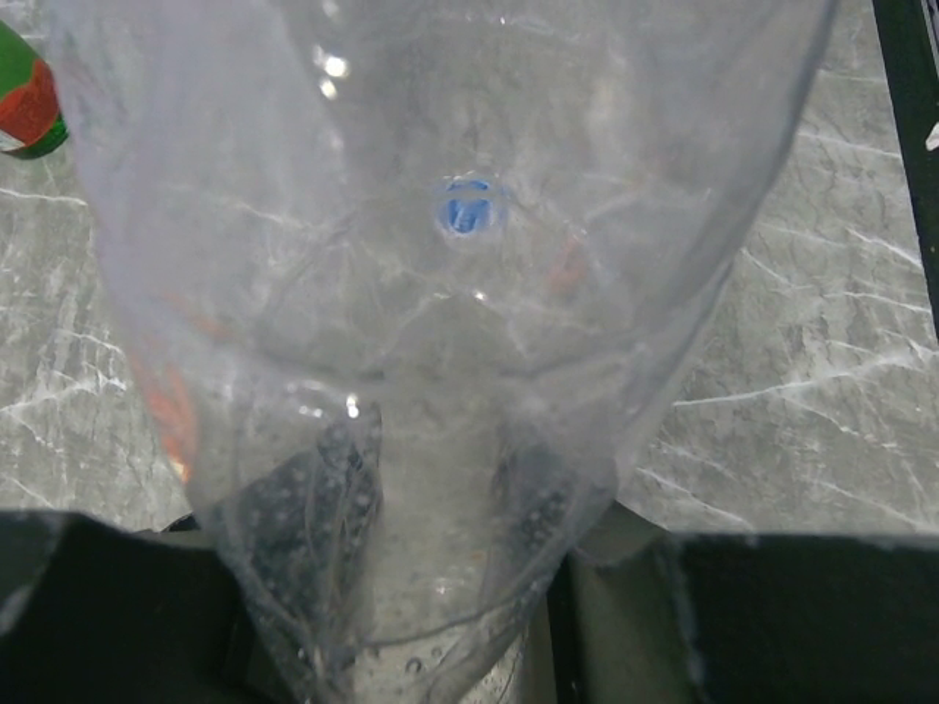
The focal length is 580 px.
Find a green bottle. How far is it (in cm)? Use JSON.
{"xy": [34, 131], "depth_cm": 34.9}
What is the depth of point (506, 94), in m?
0.293
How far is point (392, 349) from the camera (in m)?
0.259
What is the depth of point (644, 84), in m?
0.280
